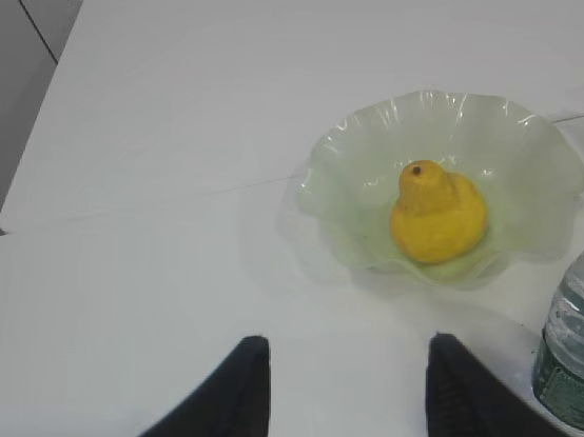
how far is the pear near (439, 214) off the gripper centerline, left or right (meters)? 0.069 meters right
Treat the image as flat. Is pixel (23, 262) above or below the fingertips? Above
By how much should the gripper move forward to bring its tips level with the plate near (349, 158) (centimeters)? Roughly 35.9 centimeters
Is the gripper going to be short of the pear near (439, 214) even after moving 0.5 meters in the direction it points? No
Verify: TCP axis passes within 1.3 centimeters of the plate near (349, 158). No
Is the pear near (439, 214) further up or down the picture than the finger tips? Up
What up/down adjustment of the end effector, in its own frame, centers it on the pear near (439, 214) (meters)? 0.047 meters down
